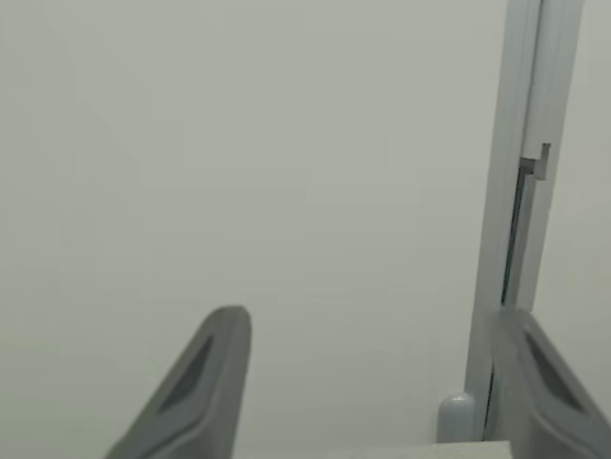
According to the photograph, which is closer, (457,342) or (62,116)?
(62,116)

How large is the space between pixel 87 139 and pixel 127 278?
0.130 metres

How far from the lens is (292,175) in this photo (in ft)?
1.910

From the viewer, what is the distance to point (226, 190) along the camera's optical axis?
1.919 feet

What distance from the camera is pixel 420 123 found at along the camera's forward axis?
1.877ft

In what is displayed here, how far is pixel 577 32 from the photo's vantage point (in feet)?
1.814

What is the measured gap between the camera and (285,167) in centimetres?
58.0

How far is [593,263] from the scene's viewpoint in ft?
2.019

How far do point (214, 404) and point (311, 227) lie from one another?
0.514 meters

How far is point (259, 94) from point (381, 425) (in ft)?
1.183

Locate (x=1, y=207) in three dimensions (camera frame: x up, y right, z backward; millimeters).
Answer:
(18, -263, -585)

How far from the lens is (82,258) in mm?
599

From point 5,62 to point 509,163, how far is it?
44.4cm

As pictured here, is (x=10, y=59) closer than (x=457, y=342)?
Yes

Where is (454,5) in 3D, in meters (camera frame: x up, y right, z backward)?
(0.193, 0.129, -0.545)

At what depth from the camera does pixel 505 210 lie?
60.2cm

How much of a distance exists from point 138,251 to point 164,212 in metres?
0.045

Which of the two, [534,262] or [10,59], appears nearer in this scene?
[10,59]

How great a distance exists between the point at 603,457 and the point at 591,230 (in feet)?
1.952

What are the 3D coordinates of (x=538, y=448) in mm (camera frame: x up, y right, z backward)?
(-28, 30, -75)

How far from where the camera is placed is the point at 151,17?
0.545 m
